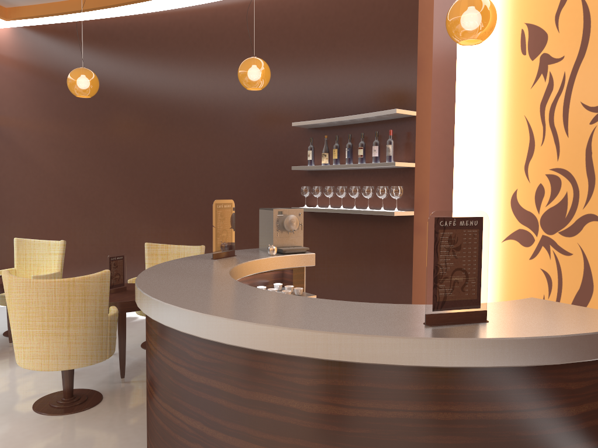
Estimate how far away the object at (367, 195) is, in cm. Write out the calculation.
Edges: (370, 185), (366, 210)
Real size ≈ 23.0 cm
Apparent size = sqrt((370 - 366)^2 + (210 - 185)^2) = 25 px
Focal length ≈ 520 px
Depth = focal length * real size / apparent size = 520 * 23.0 / 25 = 478.4 cm
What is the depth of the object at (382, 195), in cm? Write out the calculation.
Edges: (384, 185), (381, 210)
Real size ≈ 22.9 cm
Apparent size = sqrt((384 - 381)^2 + (210 - 185)^2) = 25 px
Depth = focal length * real size / apparent size = 520 * 22.9 / 25 = 476.3 cm
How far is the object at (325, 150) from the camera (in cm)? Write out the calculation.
Edges: (325, 135), (325, 165)
Real size ≈ 30.3 cm
Apparent size = 165 - 135 = 30 px
Depth = focal length * real size / apparent size = 520 * 30.3 / 30 = 525.2 cm
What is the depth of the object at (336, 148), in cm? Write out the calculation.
Edges: (336, 135), (336, 164)
Real size ≈ 28.8 cm
Apparent size = 164 - 135 = 29 px
Depth = focal length * real size / apparent size = 520 * 28.8 / 29 = 516.4 cm
